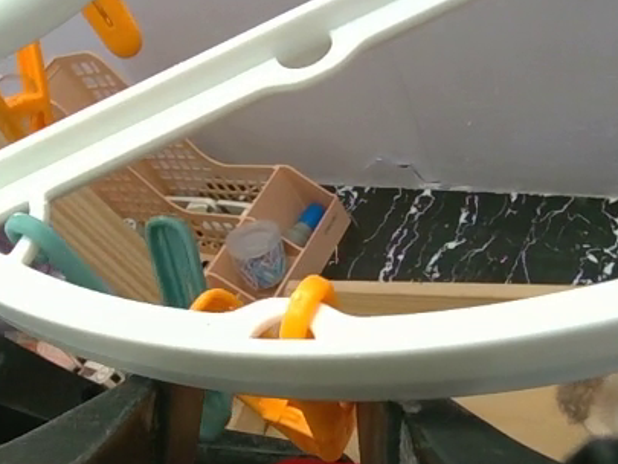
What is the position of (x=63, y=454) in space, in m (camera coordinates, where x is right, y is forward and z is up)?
(-0.030, 0.078, -0.027)

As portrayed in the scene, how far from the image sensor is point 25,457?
0.076 meters

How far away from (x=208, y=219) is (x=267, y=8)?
0.834ft

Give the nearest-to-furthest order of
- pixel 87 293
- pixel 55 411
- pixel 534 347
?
pixel 534 347 → pixel 87 293 → pixel 55 411

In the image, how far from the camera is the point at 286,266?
725 millimetres

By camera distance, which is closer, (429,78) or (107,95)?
(429,78)

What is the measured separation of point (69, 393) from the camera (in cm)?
19.6

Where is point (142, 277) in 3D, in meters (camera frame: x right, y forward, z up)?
(-0.123, 0.488, -0.034)

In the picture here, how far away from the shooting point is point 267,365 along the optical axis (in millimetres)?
96

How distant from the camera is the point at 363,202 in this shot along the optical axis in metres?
0.816

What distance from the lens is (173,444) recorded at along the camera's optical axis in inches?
4.19

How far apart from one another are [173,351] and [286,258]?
0.634 metres

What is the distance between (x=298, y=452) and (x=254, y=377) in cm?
9.3

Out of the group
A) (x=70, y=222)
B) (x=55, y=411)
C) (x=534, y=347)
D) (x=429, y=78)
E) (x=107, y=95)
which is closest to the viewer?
(x=534, y=347)

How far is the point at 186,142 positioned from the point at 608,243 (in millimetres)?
501

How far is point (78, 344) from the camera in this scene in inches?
4.27

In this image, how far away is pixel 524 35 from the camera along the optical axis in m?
0.579

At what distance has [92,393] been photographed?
0.201 meters

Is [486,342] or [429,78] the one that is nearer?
[486,342]

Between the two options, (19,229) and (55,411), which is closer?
(19,229)

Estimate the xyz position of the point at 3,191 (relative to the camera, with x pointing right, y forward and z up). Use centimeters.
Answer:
(-6.5, 14.1, 0.8)

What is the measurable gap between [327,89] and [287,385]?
2.229 ft

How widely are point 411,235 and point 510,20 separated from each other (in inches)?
9.99
